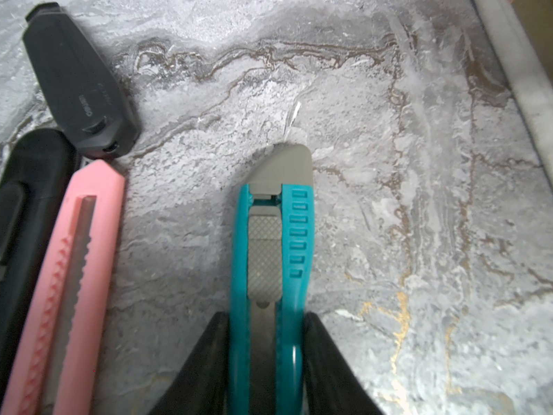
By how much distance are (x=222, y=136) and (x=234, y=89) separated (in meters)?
0.03

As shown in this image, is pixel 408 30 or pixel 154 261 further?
pixel 408 30

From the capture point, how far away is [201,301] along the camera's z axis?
0.319 feet

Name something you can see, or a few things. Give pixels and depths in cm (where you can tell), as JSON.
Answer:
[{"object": "art knife", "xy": [274, 252]}, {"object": "dark grey knife", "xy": [80, 82], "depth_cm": 11.4}, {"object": "black knife", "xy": [1, 269], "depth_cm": 8.7}, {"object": "pink knife", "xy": [73, 279], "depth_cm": 9.3}]

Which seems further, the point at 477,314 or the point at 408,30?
the point at 408,30

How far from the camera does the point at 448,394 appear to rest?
95 mm

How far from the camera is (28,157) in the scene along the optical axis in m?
0.10

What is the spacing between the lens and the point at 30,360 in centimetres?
8.2

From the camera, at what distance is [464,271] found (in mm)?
104

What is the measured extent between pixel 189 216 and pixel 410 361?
0.353ft

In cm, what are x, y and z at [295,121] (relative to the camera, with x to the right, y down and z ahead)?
(0.9, -4.2, 11.9)

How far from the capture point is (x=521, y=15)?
0.13 m

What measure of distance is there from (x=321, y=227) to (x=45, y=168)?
0.422 ft

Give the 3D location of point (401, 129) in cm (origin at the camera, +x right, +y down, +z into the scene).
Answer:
(6.3, -3.7, 11.8)

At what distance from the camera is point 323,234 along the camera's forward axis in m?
0.11

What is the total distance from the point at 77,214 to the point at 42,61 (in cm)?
8.8

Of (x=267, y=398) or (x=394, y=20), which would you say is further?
(x=394, y=20)

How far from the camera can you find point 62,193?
0.10m
